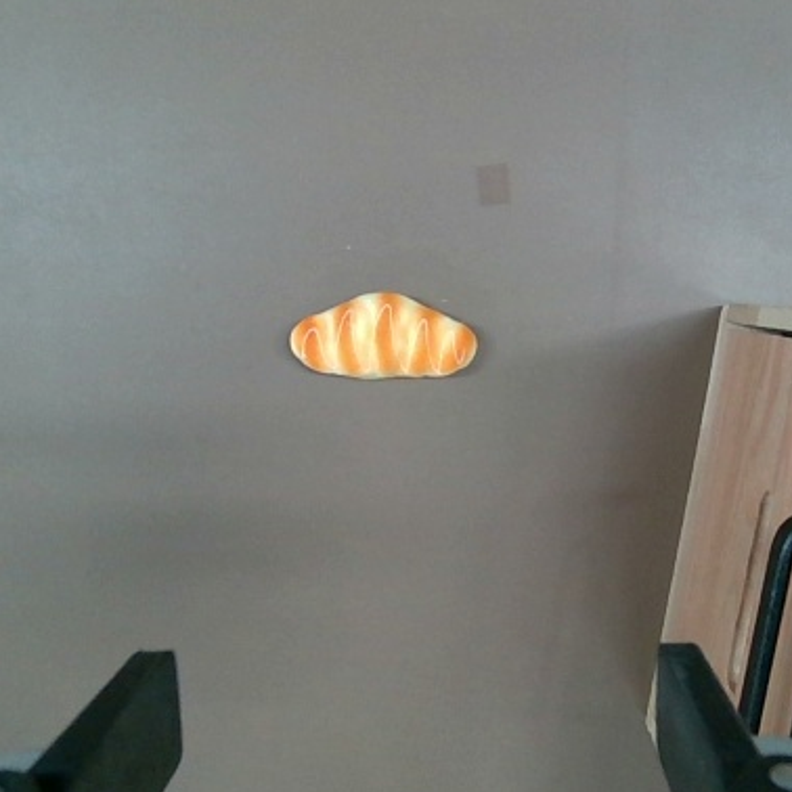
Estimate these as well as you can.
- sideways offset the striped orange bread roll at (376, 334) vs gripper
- Left 5.5 cm.
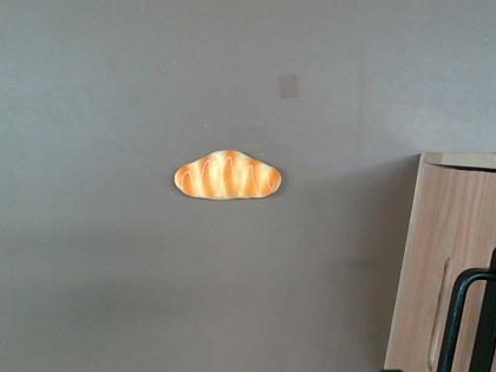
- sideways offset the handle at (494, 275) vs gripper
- Right 18.2 cm.
